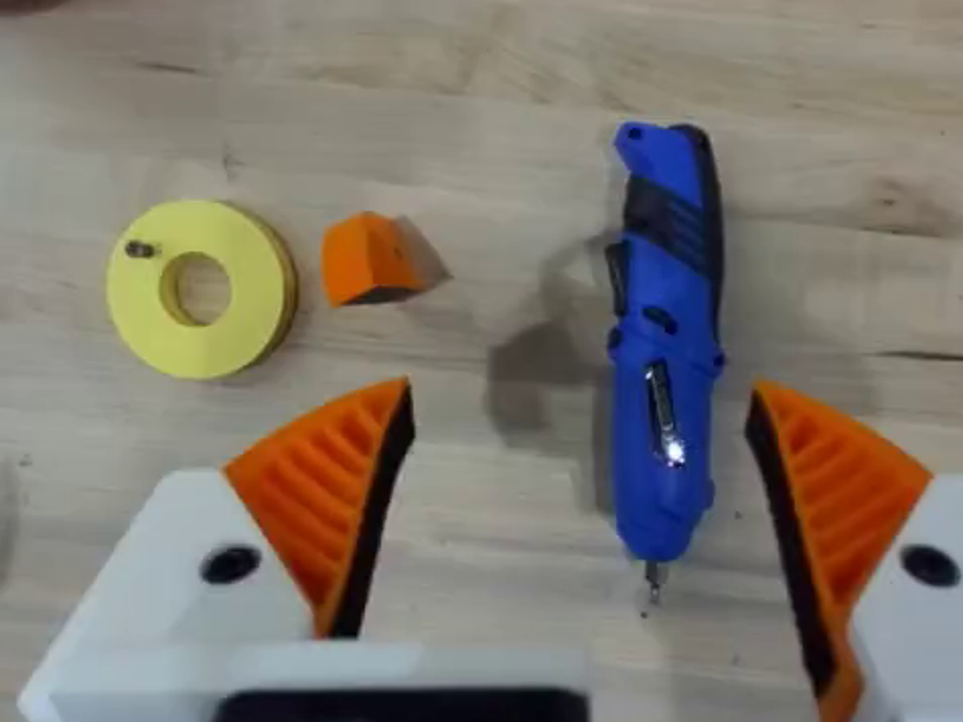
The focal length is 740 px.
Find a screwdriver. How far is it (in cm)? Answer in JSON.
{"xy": [663, 333], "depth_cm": 34.0}
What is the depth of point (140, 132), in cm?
37.7
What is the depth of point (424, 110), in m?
0.373
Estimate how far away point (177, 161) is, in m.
0.378
